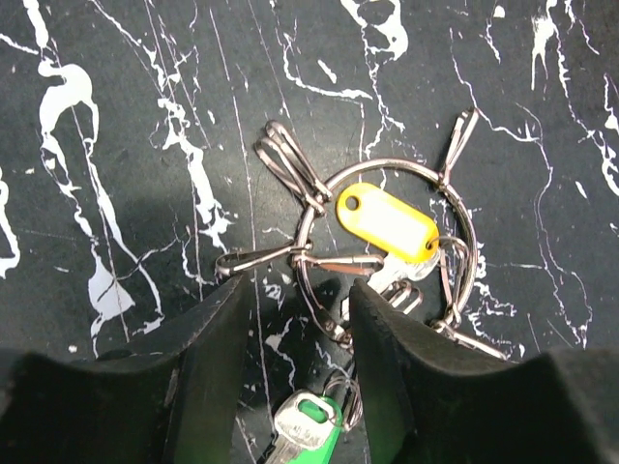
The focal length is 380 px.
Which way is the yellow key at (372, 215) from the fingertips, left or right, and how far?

Right: 3.1 centimetres.

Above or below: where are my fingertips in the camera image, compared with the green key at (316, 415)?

Above.

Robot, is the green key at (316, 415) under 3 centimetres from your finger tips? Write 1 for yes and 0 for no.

0

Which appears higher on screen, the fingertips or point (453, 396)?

The fingertips.

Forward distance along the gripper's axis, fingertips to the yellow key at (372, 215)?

Roughly 2.7 centimetres.

